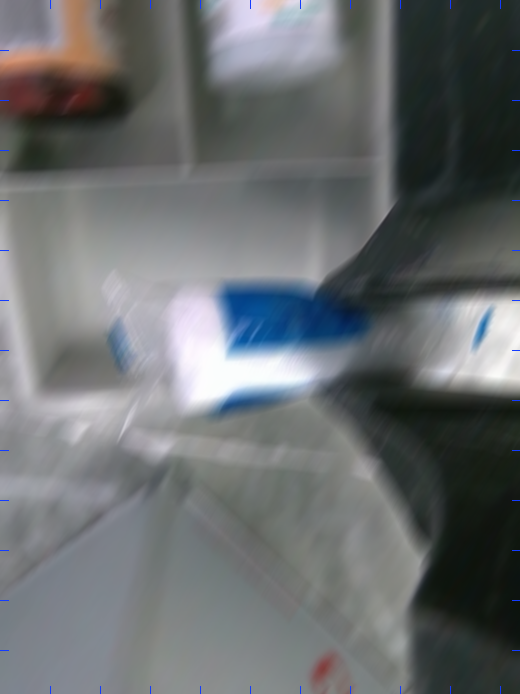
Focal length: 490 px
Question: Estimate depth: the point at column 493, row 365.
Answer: 0.233 m

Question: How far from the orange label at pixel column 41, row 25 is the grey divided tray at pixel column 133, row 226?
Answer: 0.078 m

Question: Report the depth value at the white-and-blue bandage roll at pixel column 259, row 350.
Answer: 0.113 m

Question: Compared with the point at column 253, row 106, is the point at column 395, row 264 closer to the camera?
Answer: yes

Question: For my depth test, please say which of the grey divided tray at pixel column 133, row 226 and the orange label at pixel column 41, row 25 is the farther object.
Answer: the grey divided tray

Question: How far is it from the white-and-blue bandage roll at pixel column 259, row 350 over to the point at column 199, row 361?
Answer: 0.014 m

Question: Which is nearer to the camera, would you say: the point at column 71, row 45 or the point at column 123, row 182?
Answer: the point at column 71, row 45

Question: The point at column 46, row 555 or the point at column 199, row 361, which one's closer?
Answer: the point at column 199, row 361

